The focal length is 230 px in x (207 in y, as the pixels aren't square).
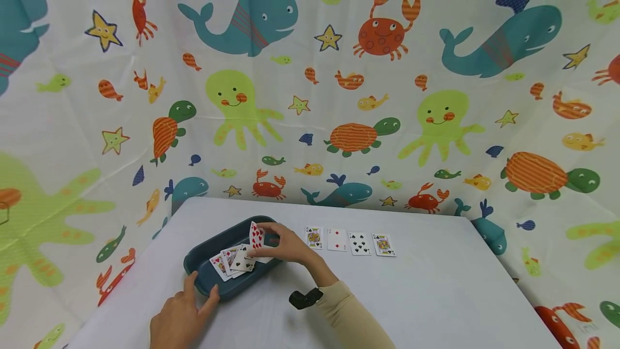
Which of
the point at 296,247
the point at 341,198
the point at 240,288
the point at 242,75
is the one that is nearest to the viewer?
the point at 296,247

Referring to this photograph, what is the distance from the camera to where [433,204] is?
871mm

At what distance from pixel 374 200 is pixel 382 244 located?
24.2cm

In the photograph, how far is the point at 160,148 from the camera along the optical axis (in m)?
0.638

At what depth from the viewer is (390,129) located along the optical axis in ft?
2.272

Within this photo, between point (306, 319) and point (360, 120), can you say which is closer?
point (306, 319)

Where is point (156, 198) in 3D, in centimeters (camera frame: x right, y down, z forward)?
(-43.9, 7.1, 62.5)

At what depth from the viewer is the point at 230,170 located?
2.695ft

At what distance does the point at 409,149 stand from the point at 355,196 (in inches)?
10.77

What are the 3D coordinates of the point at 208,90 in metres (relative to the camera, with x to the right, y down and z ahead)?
(-0.305, -0.269, 0.646)

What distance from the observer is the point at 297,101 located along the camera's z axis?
65.3 cm

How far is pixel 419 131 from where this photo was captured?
69.7cm

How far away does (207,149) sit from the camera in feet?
2.466

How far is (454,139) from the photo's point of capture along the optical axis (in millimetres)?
706

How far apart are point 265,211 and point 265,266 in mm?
248

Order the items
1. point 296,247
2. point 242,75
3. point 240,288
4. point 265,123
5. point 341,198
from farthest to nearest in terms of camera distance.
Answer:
point 341,198, point 265,123, point 242,75, point 240,288, point 296,247

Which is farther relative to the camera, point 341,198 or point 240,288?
point 341,198

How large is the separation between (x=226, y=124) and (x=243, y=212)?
0.327 m

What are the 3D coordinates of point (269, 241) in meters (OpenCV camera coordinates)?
(-0.121, 0.192, 0.594)

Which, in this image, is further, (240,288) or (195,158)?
(195,158)

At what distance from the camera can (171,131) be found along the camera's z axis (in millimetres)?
657

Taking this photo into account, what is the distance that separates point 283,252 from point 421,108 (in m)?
0.568

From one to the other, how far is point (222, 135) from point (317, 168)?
1.096 ft
